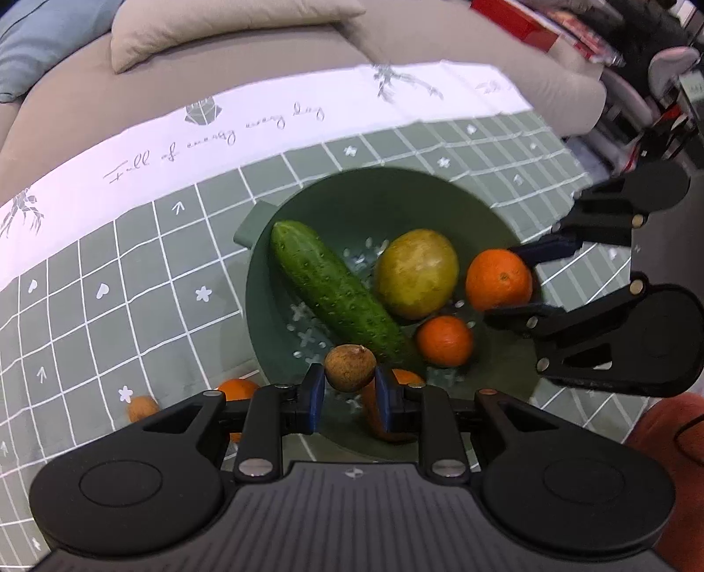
> For this image, determine the depth of the yellow-green round fruit @ <416, 272>.
A) 0.109 m
B) 0.220 m
B) 0.220 m
> Estimate the extra distance from the camera to the surface at <104, 214> compared with the cucumber @ <338, 295>.
A) 0.034 m
B) 0.018 m
C) 0.118 m
D) 0.063 m
D) 0.063 m
> Which object has the greater depth, the small brown round fruit @ <352, 367> or the green bowl @ <479, 210>?
A) the green bowl
B) the small brown round fruit
A) the green bowl
> From the camera's point of view, how much farther is the large orange @ <497, 279> than the surface at <502, 402>?
A) 0.050 m
B) 0.101 m
B) 0.101 m
> Out of the surface at <269, 94> and the surface at <283, 265>, which is closer in?
A) the surface at <283, 265>
B) the surface at <269, 94>
A) the surface at <283, 265>
> Which has more distance from the camera: the surface at <342, 49> or the surface at <167, 96>?
A) the surface at <342, 49>
B) the surface at <167, 96>
A) the surface at <342, 49>
